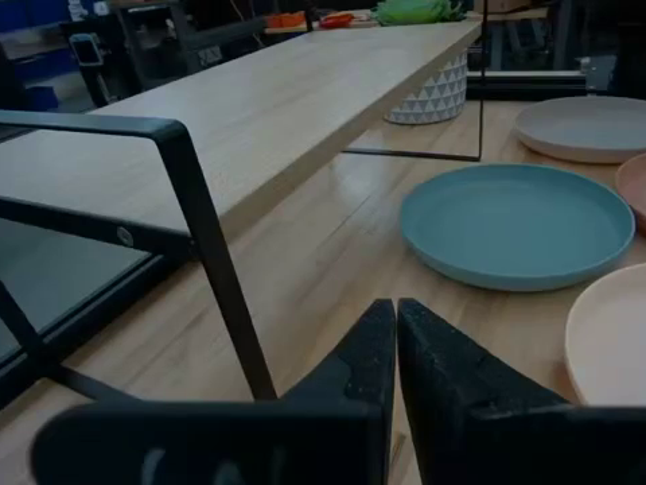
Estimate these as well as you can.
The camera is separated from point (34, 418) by 28.0 cm.
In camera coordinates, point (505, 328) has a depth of 26.9 cm.
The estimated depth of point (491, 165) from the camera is 43.1 cm.
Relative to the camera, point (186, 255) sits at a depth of 14.7 cm.
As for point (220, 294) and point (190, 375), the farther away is point (190, 375).
